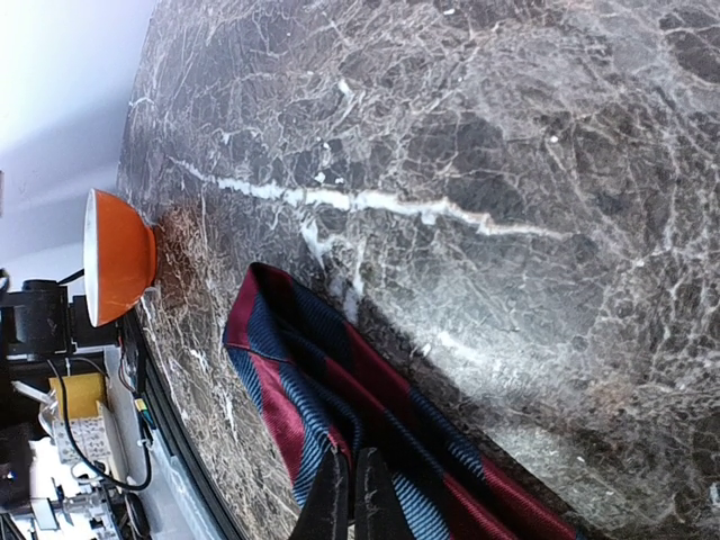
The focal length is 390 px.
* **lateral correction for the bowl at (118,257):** Left.
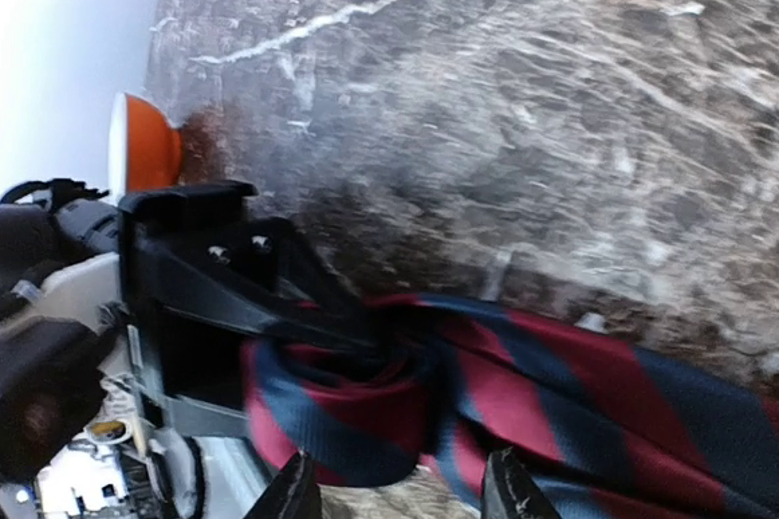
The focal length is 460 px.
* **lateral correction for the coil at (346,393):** Left.
